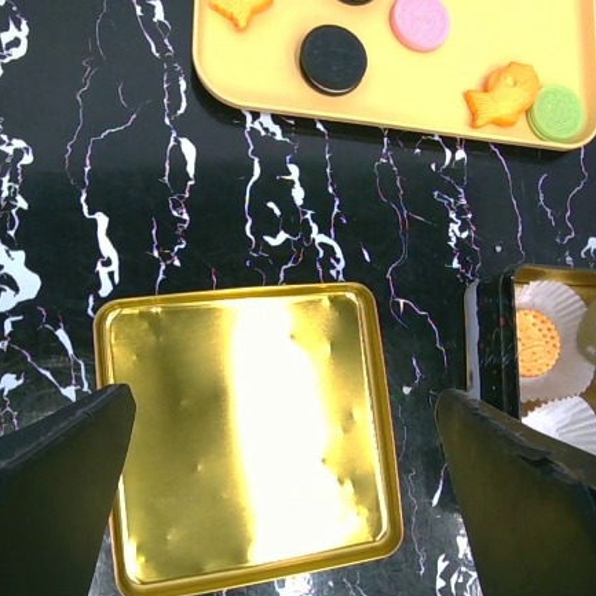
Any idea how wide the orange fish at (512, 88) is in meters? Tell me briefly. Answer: 0.039 m
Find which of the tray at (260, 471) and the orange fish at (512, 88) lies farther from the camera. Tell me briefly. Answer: The orange fish is more distant.
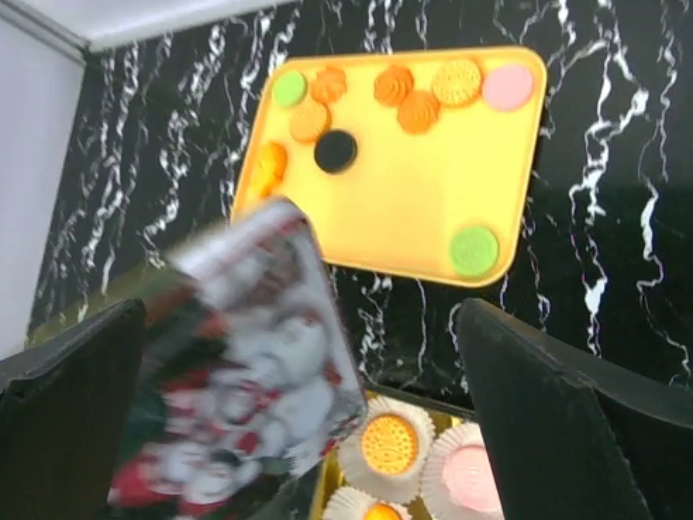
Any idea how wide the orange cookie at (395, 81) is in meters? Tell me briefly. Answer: 0.044 m
